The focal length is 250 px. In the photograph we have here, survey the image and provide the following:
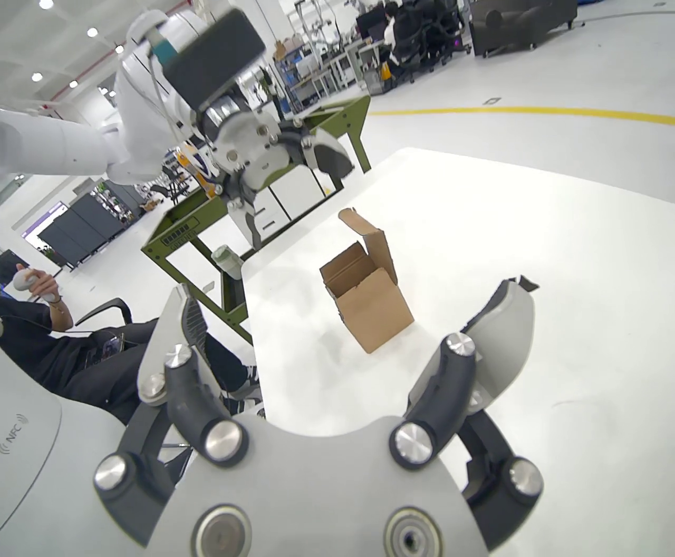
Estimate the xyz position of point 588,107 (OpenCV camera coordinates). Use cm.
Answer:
(176.6, -108.9, 151.3)

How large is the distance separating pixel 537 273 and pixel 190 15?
0.51 m

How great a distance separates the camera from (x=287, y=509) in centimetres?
4.7

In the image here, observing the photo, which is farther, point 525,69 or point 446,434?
point 525,69

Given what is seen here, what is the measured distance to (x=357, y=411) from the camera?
0.31 m

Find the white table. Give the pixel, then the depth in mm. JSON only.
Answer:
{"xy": [502, 210], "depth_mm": 400}

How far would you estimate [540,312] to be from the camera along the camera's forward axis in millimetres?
277

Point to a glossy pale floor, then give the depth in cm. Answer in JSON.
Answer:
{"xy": [447, 84], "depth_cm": 305.3}

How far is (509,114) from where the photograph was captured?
6.295 ft

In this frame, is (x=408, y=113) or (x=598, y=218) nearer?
(x=598, y=218)

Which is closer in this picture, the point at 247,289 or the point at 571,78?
the point at 247,289

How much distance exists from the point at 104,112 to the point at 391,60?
5704 millimetres

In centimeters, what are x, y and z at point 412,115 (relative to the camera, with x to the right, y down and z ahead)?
(98.8, -179.4, 288.4)

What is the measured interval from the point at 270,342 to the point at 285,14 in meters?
6.20

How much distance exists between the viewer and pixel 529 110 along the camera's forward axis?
5.967 feet

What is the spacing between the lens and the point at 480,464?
0.237ft

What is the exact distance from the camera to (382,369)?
0.33 metres

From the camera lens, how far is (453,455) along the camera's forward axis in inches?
9.22

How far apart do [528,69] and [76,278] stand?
6.24 meters
